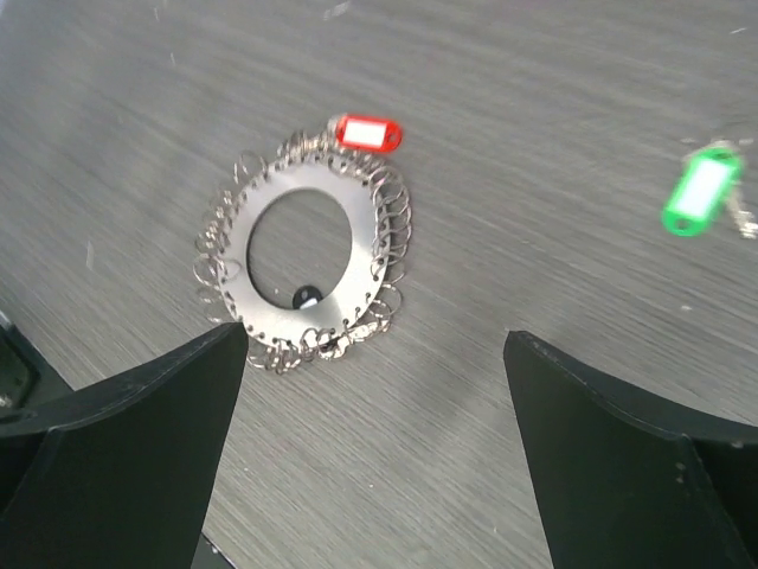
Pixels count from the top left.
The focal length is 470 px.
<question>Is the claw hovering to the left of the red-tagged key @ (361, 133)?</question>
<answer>no</answer>
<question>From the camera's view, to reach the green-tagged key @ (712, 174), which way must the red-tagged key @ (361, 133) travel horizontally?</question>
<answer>right</answer>
